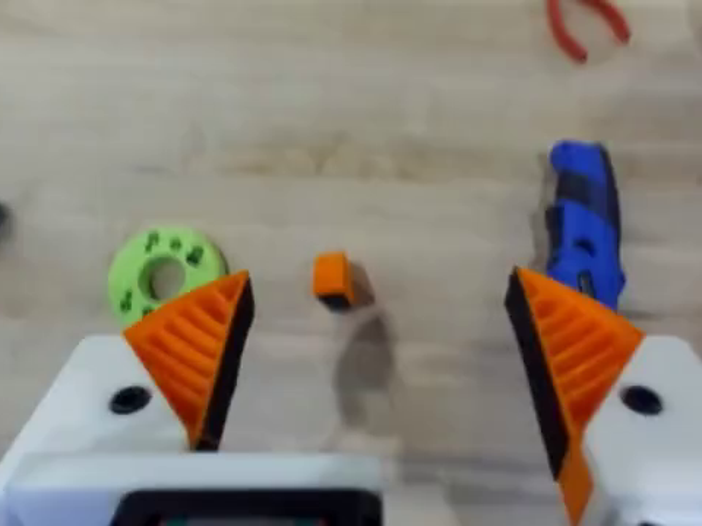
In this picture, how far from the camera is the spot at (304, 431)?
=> About 406 millimetres.
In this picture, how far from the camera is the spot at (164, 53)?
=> About 498 millimetres.
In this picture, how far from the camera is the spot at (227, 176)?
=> About 460 millimetres.
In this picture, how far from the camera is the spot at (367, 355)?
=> About 414 millimetres.
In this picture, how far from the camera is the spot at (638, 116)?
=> About 440 millimetres.
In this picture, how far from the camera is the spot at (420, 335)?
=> About 413 millimetres.
